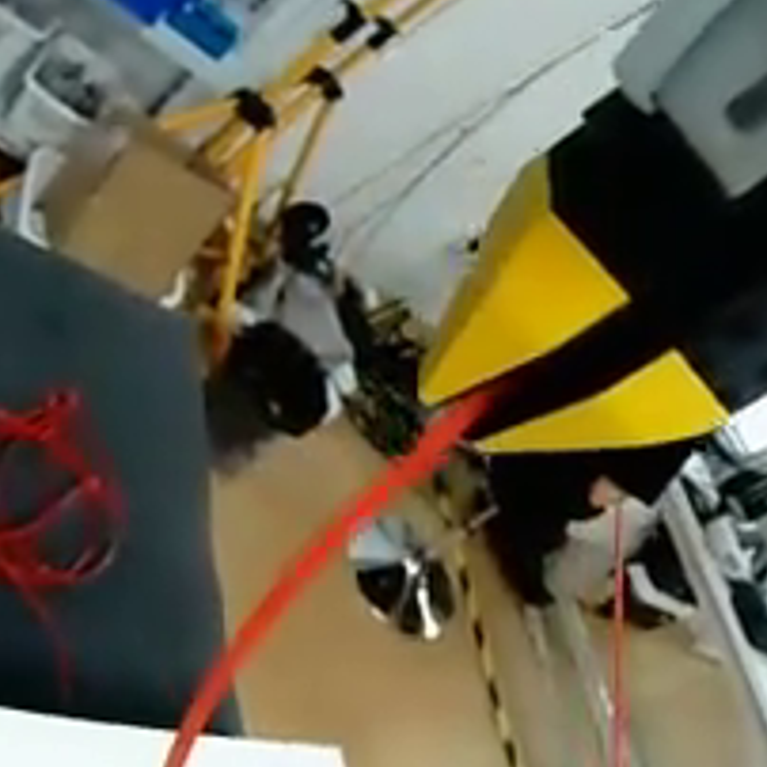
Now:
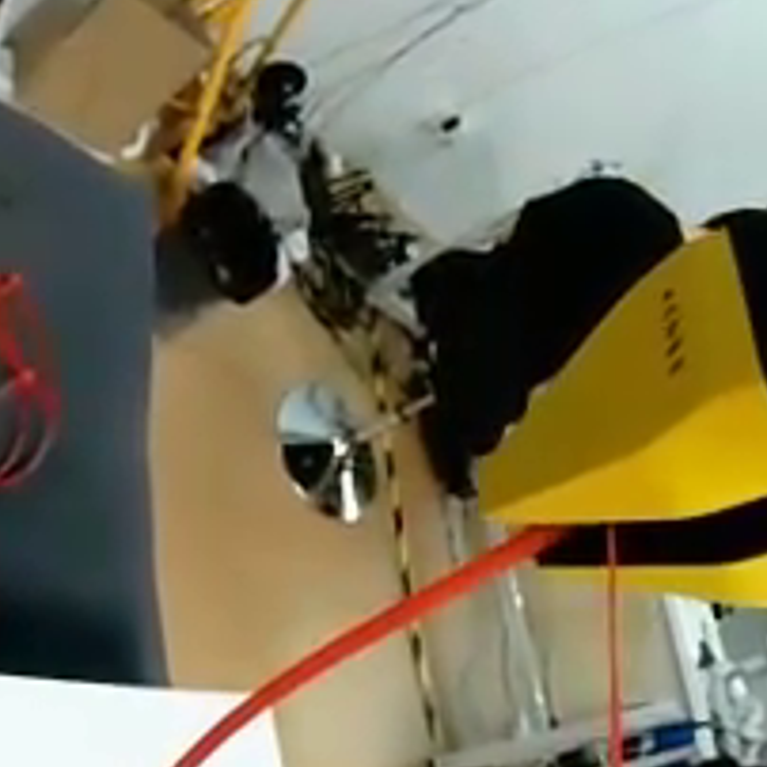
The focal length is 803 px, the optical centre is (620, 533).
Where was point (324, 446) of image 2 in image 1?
[396, 568]
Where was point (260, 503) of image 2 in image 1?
[339, 624]
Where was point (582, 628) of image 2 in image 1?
[675, 716]
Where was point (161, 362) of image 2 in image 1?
[222, 491]
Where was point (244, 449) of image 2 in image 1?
[317, 577]
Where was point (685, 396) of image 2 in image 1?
[506, 245]
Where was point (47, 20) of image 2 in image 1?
[72, 182]
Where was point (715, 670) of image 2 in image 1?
out of view
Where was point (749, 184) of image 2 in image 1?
out of view
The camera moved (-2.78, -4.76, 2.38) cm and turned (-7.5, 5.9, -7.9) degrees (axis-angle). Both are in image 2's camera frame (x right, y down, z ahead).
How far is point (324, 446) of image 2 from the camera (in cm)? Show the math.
In image 1: (396, 568)
Lens distortion: too large to triangulate
Depth: about 201.8 cm
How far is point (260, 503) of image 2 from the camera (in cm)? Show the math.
In image 1: (339, 624)
Lens distortion: too large to triangulate
Depth: about 171.6 cm
